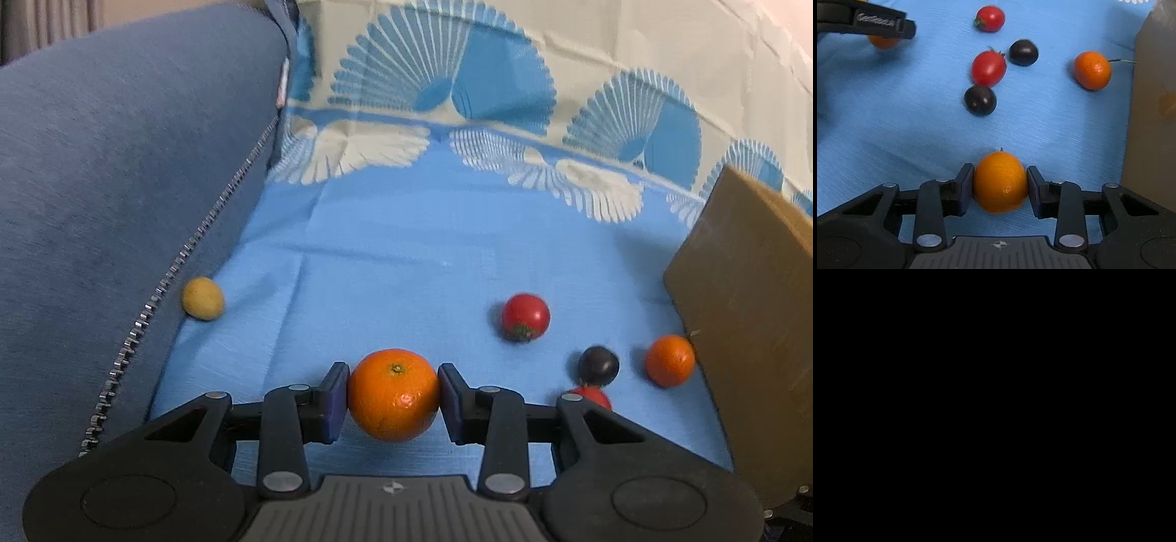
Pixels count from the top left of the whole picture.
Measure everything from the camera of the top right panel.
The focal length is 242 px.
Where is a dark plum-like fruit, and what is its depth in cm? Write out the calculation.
Pixel: (1023, 53)
Edges: (1008, 52), (1039, 52)
Apparent size = 1039 - 1008 = 31 px
Actual size ~ 3.0 cm
Distance = focal length * actual size / apparent size = 242 * 3.0 / 31 = 23.4 cm
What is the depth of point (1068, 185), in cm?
9.6
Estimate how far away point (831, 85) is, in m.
0.210
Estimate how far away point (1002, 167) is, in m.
0.126
